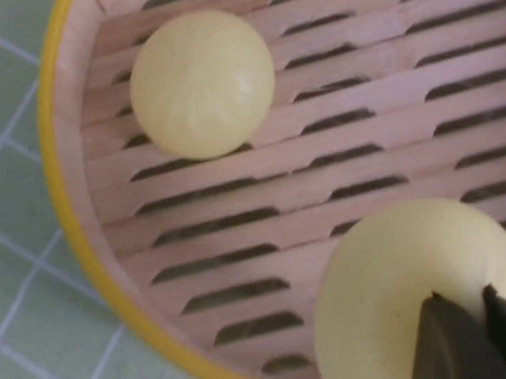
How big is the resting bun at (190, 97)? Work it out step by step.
Physical span ≈ 5.7 cm
Edge pixels: (149, 138), (257, 31)
Span in pixels = √((257 − 149)² + (138 − 31)²) = 152 px
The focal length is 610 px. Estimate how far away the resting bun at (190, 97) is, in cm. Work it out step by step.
Depth = focal length × physical span / span in pixels = 610 × 5.7 / 152 = 22.9 cm
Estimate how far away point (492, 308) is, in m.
0.10
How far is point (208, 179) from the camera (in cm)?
24.8
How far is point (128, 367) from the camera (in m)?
0.27
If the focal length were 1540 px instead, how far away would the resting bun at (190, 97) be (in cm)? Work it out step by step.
Depth = focal length × physical span / span in pixels = 1540 × 5.7 / 152 = 57.8 cm
